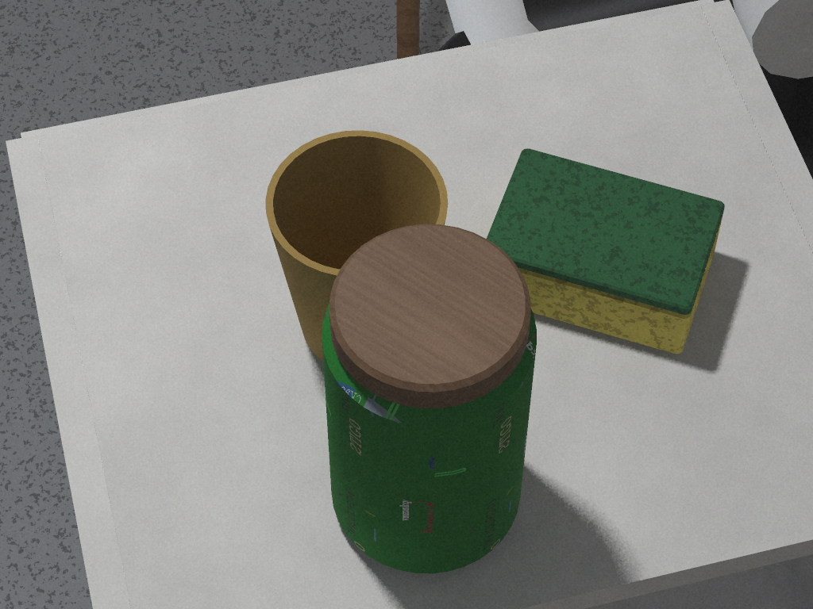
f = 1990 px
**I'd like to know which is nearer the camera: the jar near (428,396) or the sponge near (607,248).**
The jar.

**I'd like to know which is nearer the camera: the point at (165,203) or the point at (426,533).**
The point at (426,533).

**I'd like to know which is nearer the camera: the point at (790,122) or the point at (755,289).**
The point at (755,289).

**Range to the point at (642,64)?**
0.943 m.

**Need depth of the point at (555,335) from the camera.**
0.859 m.

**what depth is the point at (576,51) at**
0.948 m.

